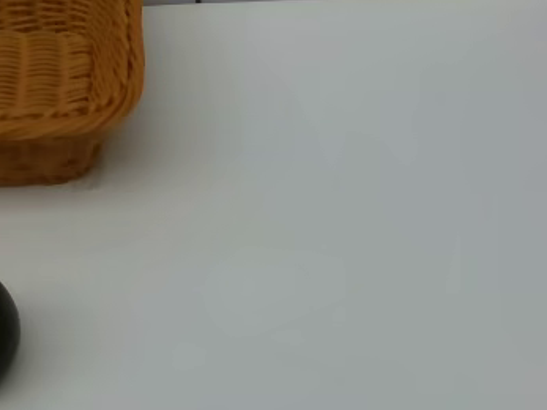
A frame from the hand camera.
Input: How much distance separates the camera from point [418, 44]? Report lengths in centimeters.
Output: I'd say 66.3 cm.
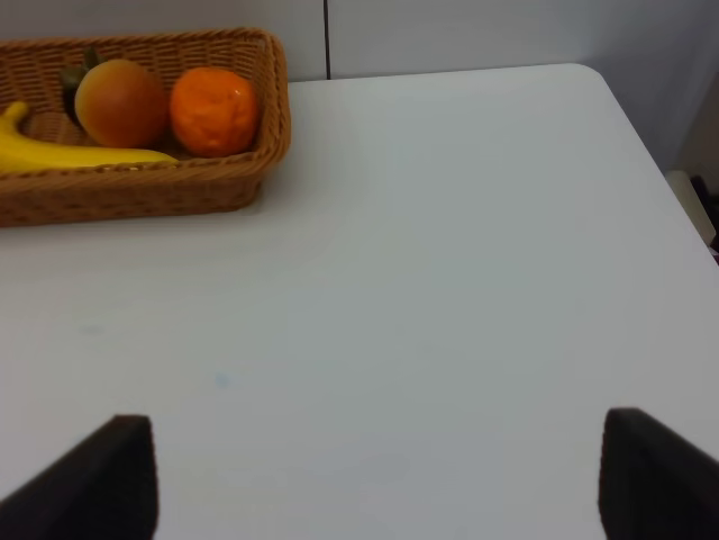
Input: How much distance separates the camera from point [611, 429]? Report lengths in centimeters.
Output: I'd say 11.3 cm.
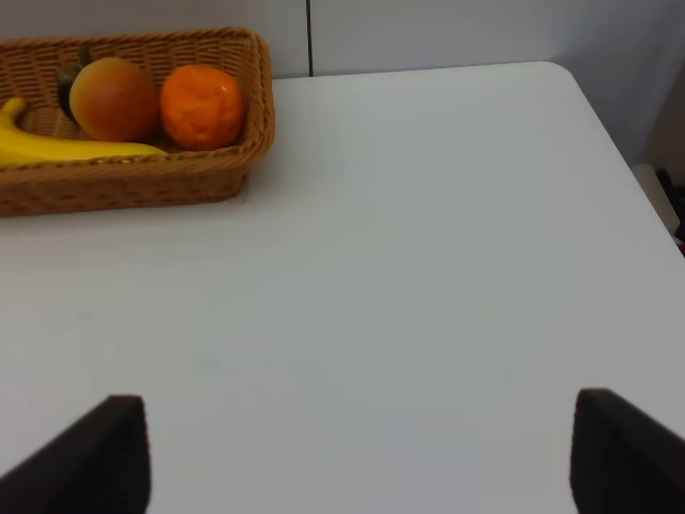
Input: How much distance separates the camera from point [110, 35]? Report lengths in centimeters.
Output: I'd say 57.7 cm.
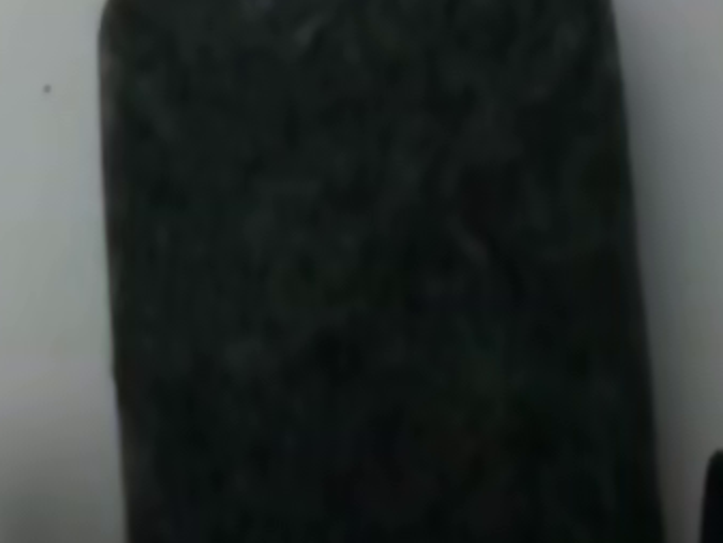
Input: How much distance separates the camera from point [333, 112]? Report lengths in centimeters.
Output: I'd say 11.9 cm.
